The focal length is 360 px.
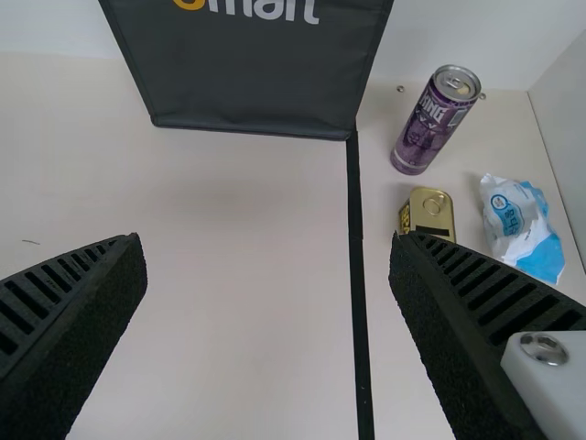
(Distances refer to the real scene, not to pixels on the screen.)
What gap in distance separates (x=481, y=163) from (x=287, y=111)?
30.2 cm

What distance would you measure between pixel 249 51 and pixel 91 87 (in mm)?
296

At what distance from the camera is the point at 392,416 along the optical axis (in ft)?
1.266

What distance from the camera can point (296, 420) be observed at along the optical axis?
0.378 m

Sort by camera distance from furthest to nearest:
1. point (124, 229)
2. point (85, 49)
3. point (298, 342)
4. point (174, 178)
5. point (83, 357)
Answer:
point (85, 49) > point (174, 178) > point (124, 229) > point (298, 342) > point (83, 357)

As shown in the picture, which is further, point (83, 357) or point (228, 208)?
point (228, 208)

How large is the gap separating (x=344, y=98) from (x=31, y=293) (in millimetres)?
443

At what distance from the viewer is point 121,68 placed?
0.567m

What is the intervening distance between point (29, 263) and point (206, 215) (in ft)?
0.712

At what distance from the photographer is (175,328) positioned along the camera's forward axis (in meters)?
0.408

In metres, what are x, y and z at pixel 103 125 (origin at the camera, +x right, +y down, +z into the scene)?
(-0.276, -0.137, 0.519)

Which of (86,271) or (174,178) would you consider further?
(174,178)

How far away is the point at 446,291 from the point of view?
82 mm

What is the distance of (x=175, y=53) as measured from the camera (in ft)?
1.359

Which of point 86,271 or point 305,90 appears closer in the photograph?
point 86,271

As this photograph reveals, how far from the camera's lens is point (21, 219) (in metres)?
0.451

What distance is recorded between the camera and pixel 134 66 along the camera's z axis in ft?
1.419

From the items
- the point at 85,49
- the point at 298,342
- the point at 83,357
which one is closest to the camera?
the point at 83,357

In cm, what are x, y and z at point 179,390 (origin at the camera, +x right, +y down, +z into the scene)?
(-12.3, 18.2, 38.2)

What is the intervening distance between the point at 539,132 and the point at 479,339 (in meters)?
0.640

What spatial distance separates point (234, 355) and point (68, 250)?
0.799 feet

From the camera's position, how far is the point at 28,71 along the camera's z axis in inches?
21.71

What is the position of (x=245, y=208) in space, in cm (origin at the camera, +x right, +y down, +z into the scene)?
(-6.3, -1.5, 47.8)
